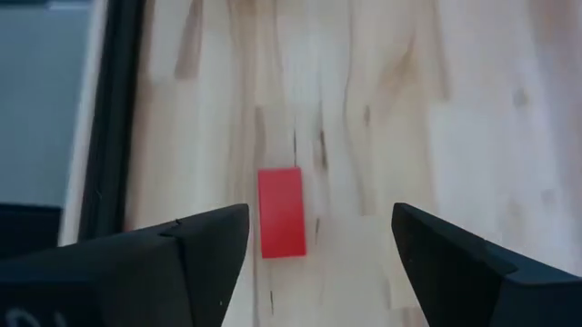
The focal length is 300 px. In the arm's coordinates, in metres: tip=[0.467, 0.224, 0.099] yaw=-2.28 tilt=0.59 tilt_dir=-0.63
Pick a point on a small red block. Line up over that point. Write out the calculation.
Small red block: pixel (280, 211)
Going straight down, the gripper lands at: (316, 227)
Offset right in the image ~ -0.024 m
Offset up in the image ~ 0.011 m
Image right, in the arm's axes = (cos(yaw), sin(yaw)) = (cos(-2.28), sin(-2.28)) = (-0.651, -0.759)
Image up, in the arm's axes = (-sin(yaw), cos(yaw)) = (0.759, -0.651)
Move = offset right * image right + offset up * image up = -0.024 * (-0.651, -0.759) + 0.011 * (0.759, -0.651) = (0.024, 0.011) m
Goal = tip + move = (0.467, 0.224) + (0.024, 0.011) = (0.491, 0.235) m
Distance to move = sqrt(0.024**2 + 0.011**2) = 0.026 m
Lined up to begin with (within 0.02 m)? 0.026 >= 0.02, so no
